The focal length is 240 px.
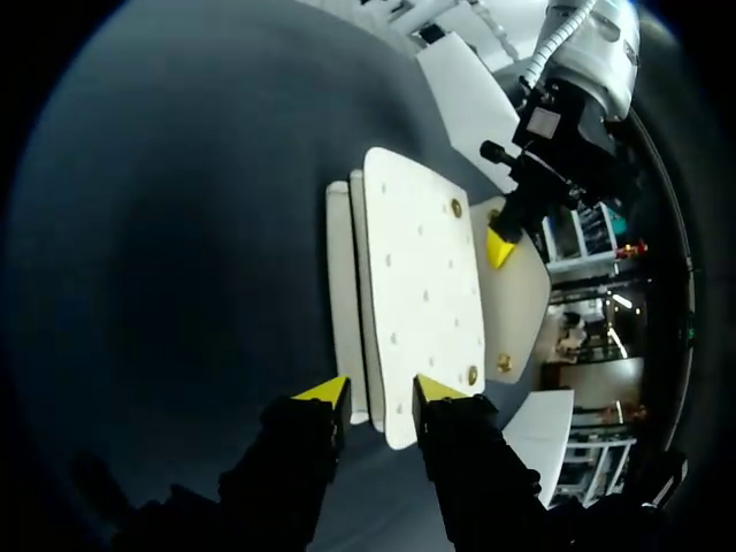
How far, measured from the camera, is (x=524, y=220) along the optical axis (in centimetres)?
18.8

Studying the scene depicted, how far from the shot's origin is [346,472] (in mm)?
161

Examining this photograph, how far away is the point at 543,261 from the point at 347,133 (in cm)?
23.0

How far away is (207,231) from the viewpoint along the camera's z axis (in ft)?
0.405

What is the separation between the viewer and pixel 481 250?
0.793 ft

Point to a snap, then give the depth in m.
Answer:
(503, 363), 0.213 m

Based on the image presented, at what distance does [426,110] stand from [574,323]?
3532mm

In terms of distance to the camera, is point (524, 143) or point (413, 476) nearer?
point (524, 143)

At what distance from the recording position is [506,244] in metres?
0.204

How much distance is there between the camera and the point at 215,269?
0.125 metres

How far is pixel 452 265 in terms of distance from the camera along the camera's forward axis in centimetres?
18.8

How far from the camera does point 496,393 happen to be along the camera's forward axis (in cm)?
38.3

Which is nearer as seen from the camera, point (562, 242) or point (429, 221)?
point (429, 221)

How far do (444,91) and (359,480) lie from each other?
66.5 centimetres

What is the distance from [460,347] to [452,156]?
36.8 centimetres

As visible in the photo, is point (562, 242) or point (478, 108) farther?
point (562, 242)

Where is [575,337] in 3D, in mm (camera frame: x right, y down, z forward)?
(2727, 718, 2560)

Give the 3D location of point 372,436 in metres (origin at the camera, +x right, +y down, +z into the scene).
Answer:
(-0.007, 0.132, 0.186)
